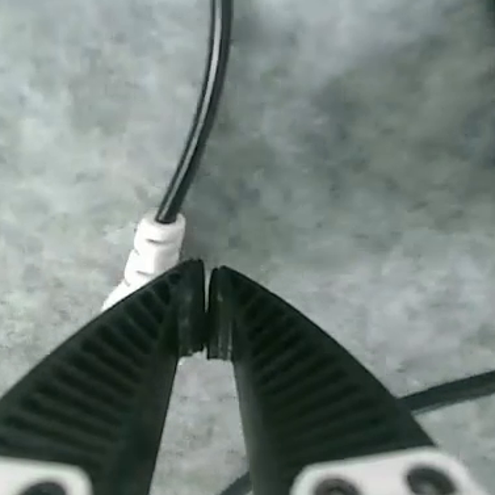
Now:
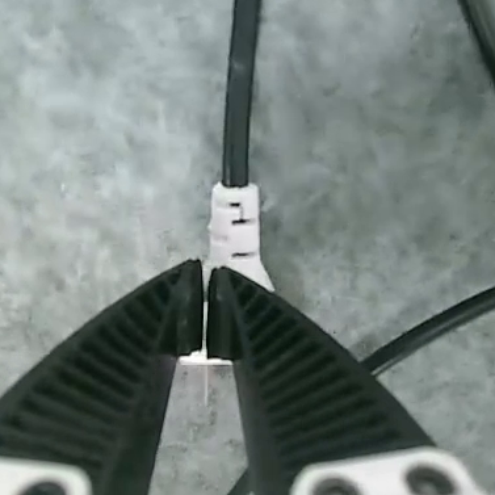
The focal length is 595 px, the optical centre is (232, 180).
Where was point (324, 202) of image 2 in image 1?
[339, 267]
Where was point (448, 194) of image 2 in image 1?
[470, 271]
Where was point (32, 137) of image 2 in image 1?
[31, 184]
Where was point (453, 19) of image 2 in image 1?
out of view
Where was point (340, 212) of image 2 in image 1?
[354, 277]
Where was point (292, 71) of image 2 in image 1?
[319, 143]
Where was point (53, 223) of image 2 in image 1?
[54, 264]
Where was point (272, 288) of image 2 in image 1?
hidden
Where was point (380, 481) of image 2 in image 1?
on the gripper
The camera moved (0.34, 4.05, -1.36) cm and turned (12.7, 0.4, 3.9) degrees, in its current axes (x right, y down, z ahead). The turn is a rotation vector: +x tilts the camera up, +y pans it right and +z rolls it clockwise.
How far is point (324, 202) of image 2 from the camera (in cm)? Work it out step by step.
Match in image 1: (339, 267)
Lens distortion: small
With the camera's turn undone = (339, 267) rotated by (-12.7, -0.4, -3.9) degrees = (351, 400)
Shift in y = 400 - 202 = 198 px
Pixels from centre = 400 - 180 = 220 px
Depth = (focal length * move down - pixels from centre * move ahead) / shift = (595 * 4.05 - 220 * (-1.36)) / 198 = (2409.75 - (-299.2)) / 198 = 2708.95 / 198 = 13.7 cm
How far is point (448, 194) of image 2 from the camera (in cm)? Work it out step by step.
Match in image 1: (470, 271)
Lens distortion: small
With the camera's turn undone = (470, 271) rotated by (-12.7, -0.4, -3.9) degrees = (489, 395)
Shift in y = 395 - 194 = 201 px
Pixels from centre = 395 - 180 = 215 px
Depth = (focal length * move down - pixels from centre * move ahead) / shift = (595 * 4.05 - 215 * (-1.36)) / 201 = (2409.75 - (-292.4)) / 201 = 2702.15 / 201 = 13.4 cm
